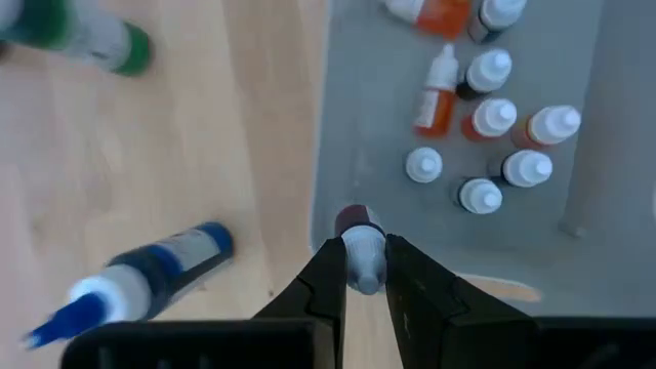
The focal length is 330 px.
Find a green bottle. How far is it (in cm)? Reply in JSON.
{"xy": [65, 26], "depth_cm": 16.5}
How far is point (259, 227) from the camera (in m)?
0.23
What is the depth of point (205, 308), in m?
0.24
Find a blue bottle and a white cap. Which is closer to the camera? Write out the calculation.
Blue bottle: at (151, 275), depth ~ 15.5 cm
White cap: at (422, 162), depth ~ 19.3 cm
Compare the depths: 15.5 < 19.3
Closer: blue bottle
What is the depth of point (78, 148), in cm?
24.5
